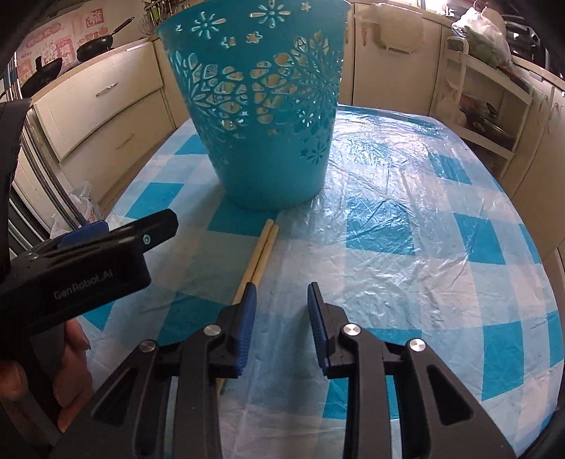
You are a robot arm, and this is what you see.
[request] Give the pixel coordinates of the table. Write "not visible" for anything that's not in the picture.
[reply] (406, 219)
[request] How far back from the spot at pixel (354, 357) is the spot at pixel (194, 256) along the optical axis? Use a full sentence.
[reply] The additional distance from the camera to the spot at pixel (194, 256), beyond the spot at pixel (354, 357), is 9.0 centimeters.
[request] Which object has the greater depth, the spot at pixel (292, 370) or the spot at pixel (325, 221)? Use a full sentence.
[reply] When the spot at pixel (292, 370) and the spot at pixel (325, 221) are compared by camera distance, the farther is the spot at pixel (325, 221).
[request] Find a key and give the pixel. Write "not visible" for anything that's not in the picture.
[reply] not visible
